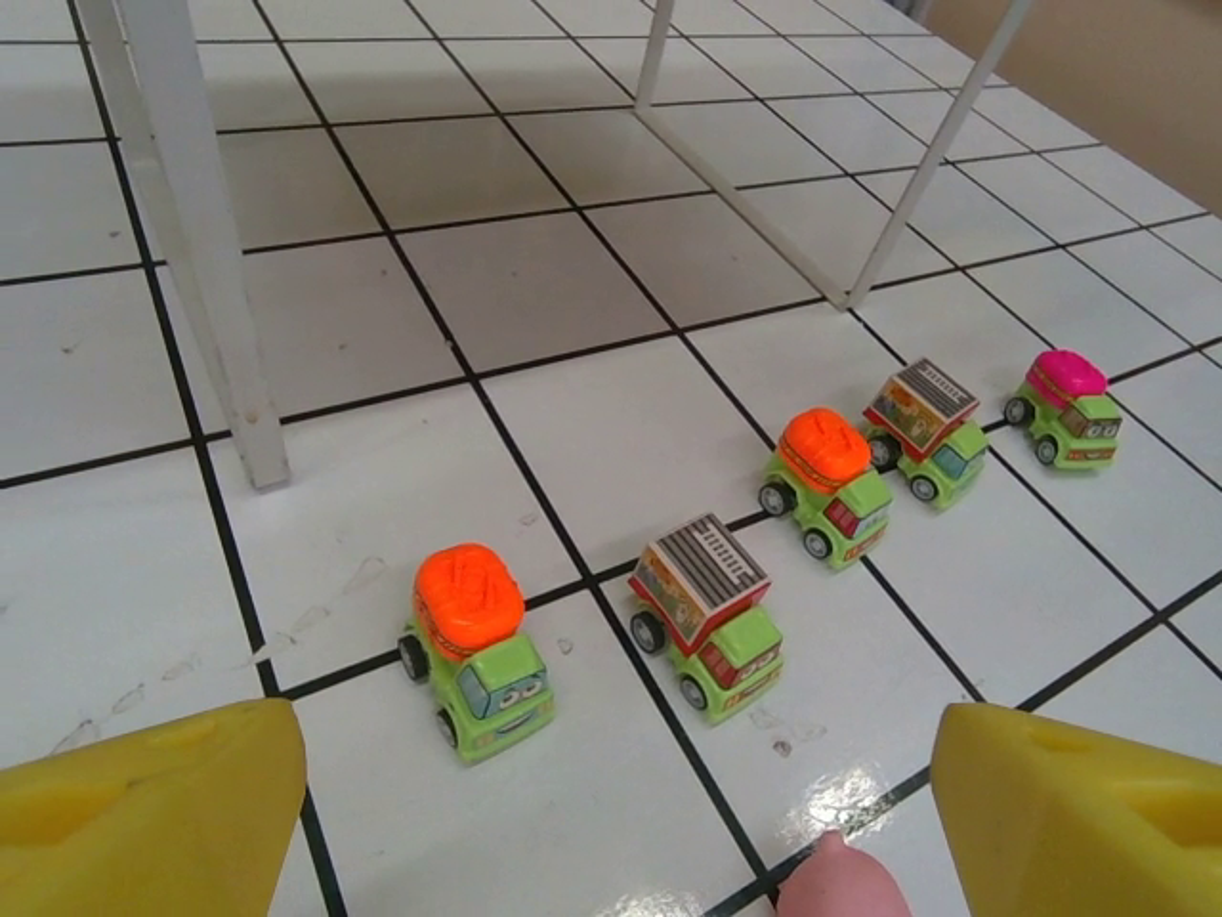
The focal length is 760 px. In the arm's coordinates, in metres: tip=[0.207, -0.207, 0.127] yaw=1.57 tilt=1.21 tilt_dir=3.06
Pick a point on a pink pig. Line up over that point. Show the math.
Pink pig: at (842, 879)
Where the gripper would land: below the image
Gap right in the image ≈ 0.077 m
Gap up in the image ≈ 0.010 m
Image right, in the arm's axes = (cos(yaw), sin(yaw)) = (cos(1.57), sin(1.57)) = (0.001, 1.000)
Image up, in the arm's axes = (-sin(yaw), cos(yaw)) = (-1.000, 0.001)
Move = gap right × image right + gap up × image up = 0.077 × (0.001, 1.000) + 0.010 × (-1.000, 0.001) = (-0.010, 0.077) m
Goal = tip + move = (0.207, -0.207) + (-0.010, 0.077) = (0.197, -0.130) m
Distance to move = √((-0.010)² + 0.077²) = 0.078 m
Lined up before moving (within 0.02 m)? 0.078 ≥ 0.02, so no
